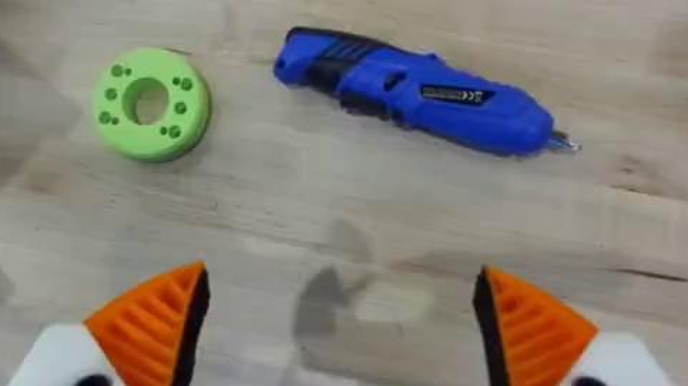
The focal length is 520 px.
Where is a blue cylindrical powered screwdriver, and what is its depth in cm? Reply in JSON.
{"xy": [395, 84], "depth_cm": 36.7}
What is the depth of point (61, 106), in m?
0.430
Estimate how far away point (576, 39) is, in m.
0.396
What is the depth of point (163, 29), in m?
0.426
